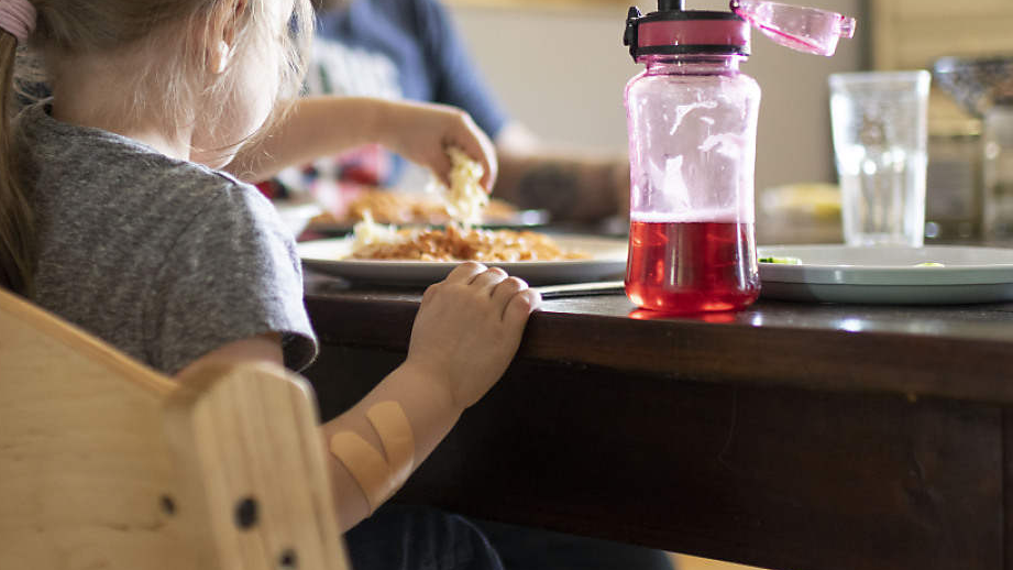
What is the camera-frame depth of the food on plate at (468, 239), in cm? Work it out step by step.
Opposite edges: (354, 236), (584, 256)
Real span across the view ≈ 17.5 cm
Apparent span = √((584 − 354)² + (256 − 236)²) = 231 px
Focal length ≈ 1350 px
Depth = focal length × real span ÷ apparent span = 1350 × 17.5 ÷ 231 = 102.3 cm
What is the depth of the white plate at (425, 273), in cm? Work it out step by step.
Opposite edges: (301, 259), (627, 259)
Real span across the view ≈ 23.0 cm
Apparent span = 627 − 301 = 326 px
Depth = focal length × real span ÷ apparent span = 1350 × 23.0 ÷ 326 = 95.2 cm
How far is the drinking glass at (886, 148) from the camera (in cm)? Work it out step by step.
Opposite edges: (879, 72), (879, 244)
Real span across the view ≈ 15.6 cm
Apparent span = 244 − 72 = 172 px
Depth = focal length × real span ÷ apparent span = 1350 × 15.6 ÷ 172 = 122.4 cm
